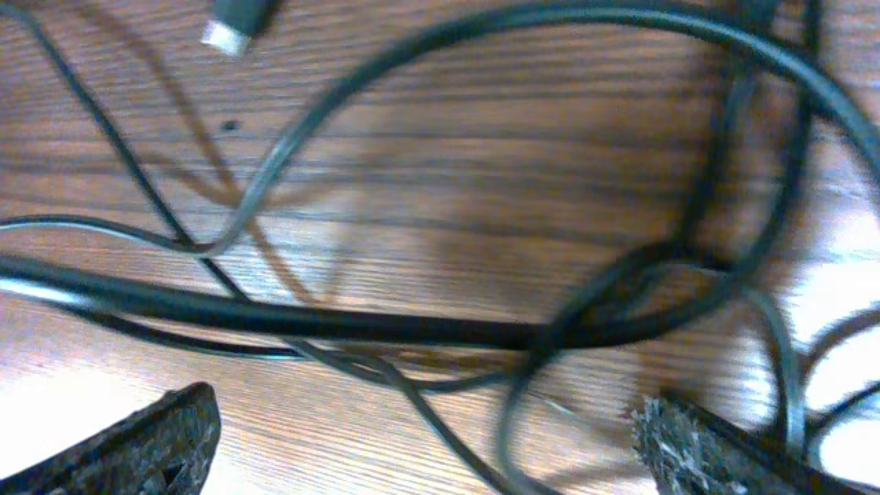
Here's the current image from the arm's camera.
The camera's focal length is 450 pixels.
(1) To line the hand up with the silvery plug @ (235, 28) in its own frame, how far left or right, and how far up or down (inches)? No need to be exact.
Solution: left by 2, then up by 3
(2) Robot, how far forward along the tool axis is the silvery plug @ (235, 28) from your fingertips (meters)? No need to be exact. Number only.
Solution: 0.04
